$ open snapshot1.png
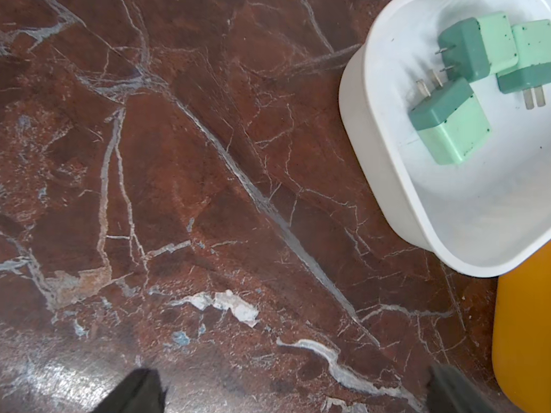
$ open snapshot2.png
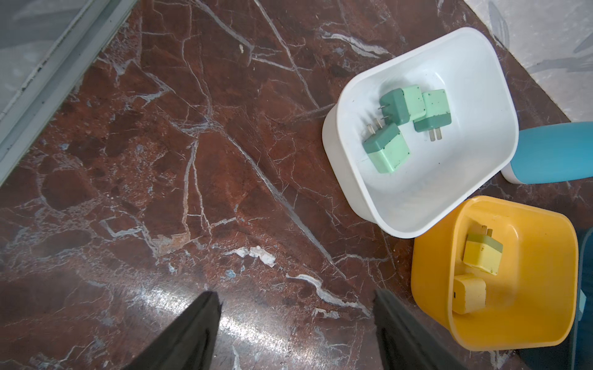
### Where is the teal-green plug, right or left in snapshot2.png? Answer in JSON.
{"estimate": "right"}

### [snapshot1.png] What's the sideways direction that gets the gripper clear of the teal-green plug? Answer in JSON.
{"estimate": "left"}

